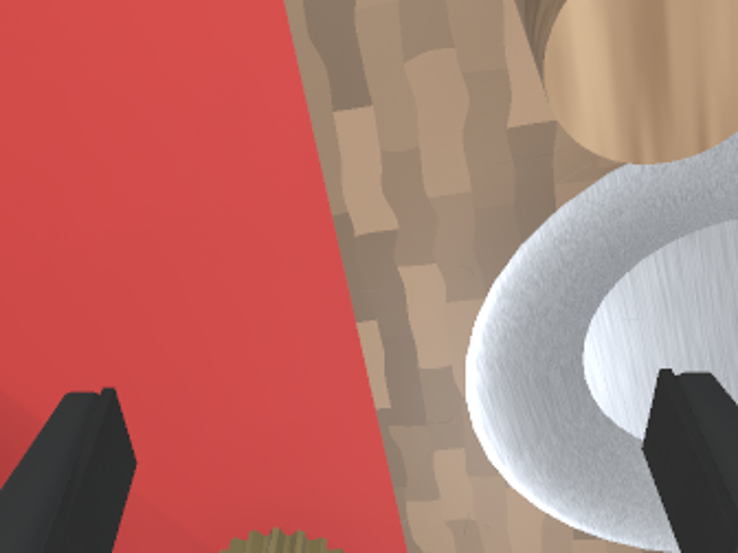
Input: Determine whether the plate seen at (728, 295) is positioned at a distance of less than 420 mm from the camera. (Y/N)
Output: Y
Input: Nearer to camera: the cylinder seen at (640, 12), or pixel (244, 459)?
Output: cylinder seen at (640, 12)
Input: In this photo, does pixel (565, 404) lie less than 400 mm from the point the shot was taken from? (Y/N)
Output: Y
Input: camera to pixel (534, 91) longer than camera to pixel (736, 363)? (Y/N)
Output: N
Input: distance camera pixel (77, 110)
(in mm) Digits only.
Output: 200
